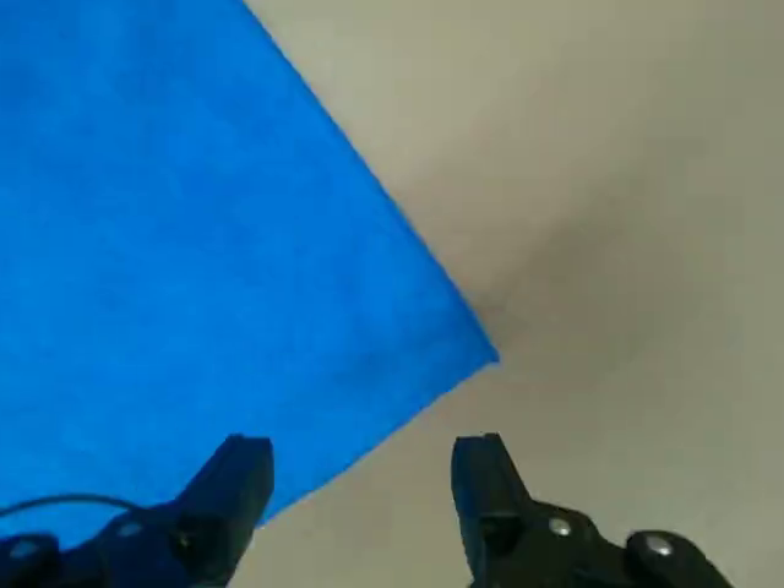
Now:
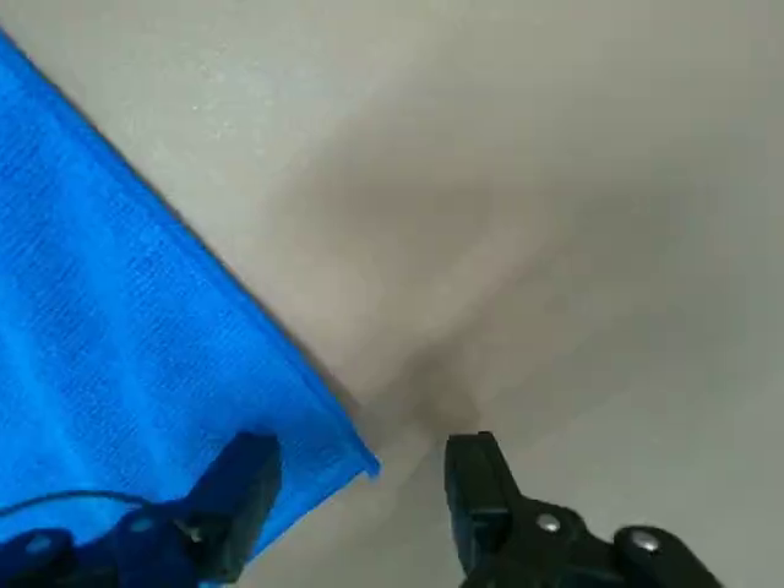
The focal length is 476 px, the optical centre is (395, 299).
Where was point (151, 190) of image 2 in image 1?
[385, 189]
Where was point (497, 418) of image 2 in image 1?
[571, 339]
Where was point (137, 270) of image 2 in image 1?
[370, 235]
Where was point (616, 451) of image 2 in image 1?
[642, 365]
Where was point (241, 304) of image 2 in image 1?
[428, 259]
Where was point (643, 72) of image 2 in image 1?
[671, 138]
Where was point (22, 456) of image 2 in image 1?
[277, 348]
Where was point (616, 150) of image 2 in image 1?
[653, 180]
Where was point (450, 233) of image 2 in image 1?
[554, 223]
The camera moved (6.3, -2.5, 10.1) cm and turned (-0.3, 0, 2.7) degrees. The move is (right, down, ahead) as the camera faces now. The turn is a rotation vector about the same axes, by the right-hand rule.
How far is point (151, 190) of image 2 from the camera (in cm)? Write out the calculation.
In image 1: (385, 189)
Lens distortion: small
Without the rotation = (385, 189) rotated by (0.3, 0, -2.7) degrees = (380, 187)
Parallax in x = 380 - 151 = 229 px
Pixels from centre = 380 - 395 = -15 px
Depth = (focal length * move right - pixels from centre * move ahead) / parallax = (476 * 6.3 - (-15) * 10.1) / 229 = (2998.8 - (-151.5)) / 229 = 3150.3 / 229 = 13.8 cm
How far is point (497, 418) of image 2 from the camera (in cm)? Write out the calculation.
In image 1: (571, 339)
Lens distortion: small
Without the rotation = (571, 339) rotated by (0.3, 0, -2.7) degrees = (573, 328)
Parallax in y = 328 - 418 = -90 px
Pixels from centre = 328 - 299 = 29 px
Depth = (focal length * move down - pixels from centre * move ahead) / parallax = (476 * (-2.5) - 29 * 10.1) / (-90) = (-1190 - 292.9) / (-90) = -1482.9 / (-90) = 16.5 cm
